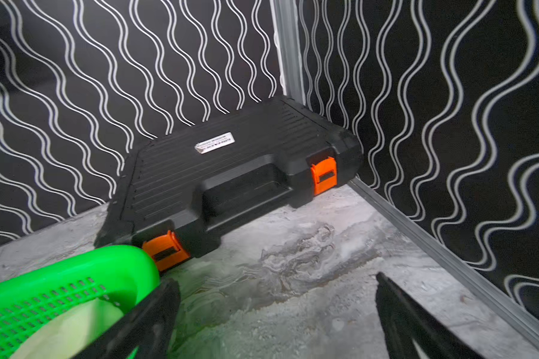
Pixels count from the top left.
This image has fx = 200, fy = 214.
fingertip distance (the basket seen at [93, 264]) (cm): 19.8
camera range to the black tool case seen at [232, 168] (cm): 29.8
the black tool case L-R distance from jaws (cm): left: 7.1
